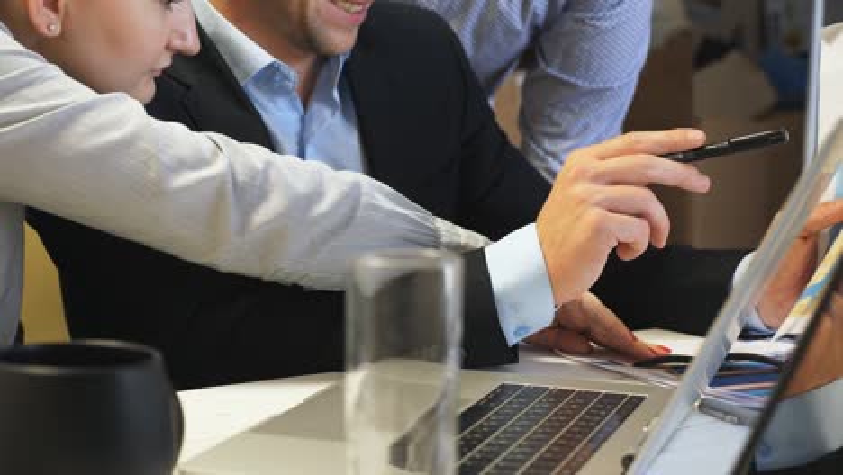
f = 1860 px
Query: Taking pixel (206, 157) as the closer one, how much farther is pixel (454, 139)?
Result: Approximately 0.43 m.
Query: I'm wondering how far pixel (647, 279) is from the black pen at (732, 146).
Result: Approximately 0.36 m.
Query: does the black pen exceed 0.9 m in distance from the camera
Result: Yes.
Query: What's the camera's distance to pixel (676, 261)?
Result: Approximately 1.73 m.
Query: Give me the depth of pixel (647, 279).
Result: Approximately 1.72 m.
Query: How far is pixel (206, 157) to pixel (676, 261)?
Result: Approximately 0.53 m.
